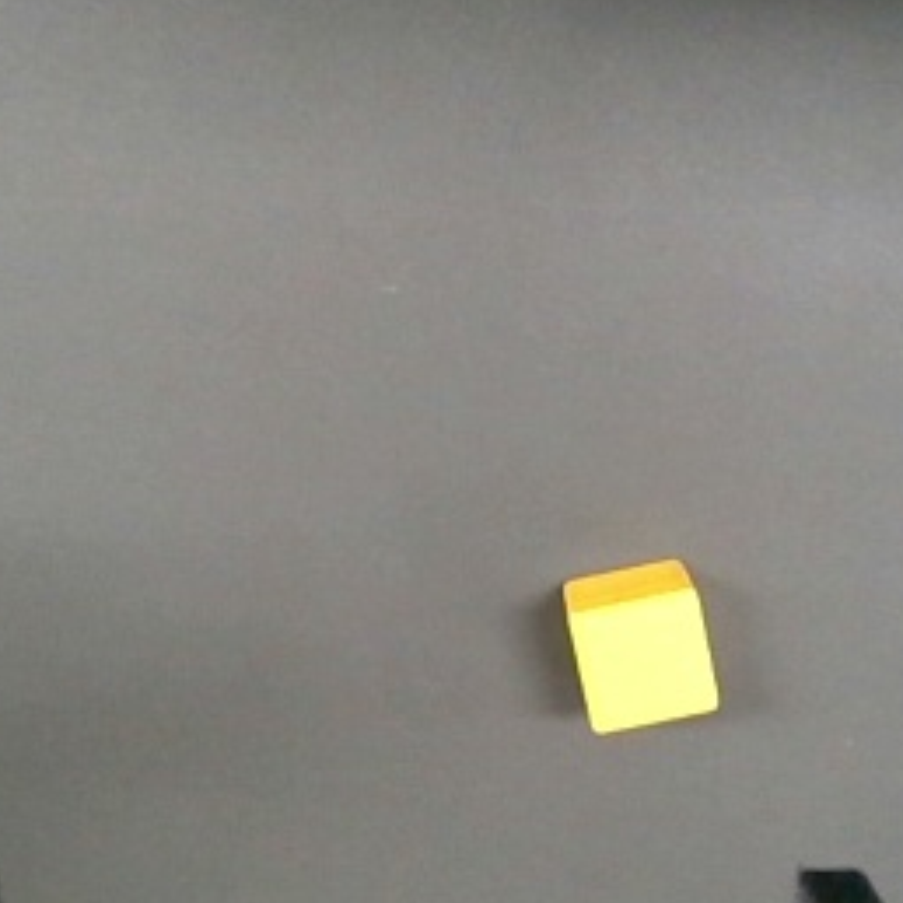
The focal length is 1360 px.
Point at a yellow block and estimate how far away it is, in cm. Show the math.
Pixel: (635, 617)
Edge pixels: (626, 568), (656, 722)
Size in the image = √((656 − 626)² + (722 − 568)²) = 157 px
Actual size ≈ 6.2 cm
Depth = focal length × actual size / size in the image = 1360 × 6.2 / 157 = 53.7 cm
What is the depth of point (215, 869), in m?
0.59
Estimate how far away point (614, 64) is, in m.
0.53
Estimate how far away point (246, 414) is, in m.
0.56
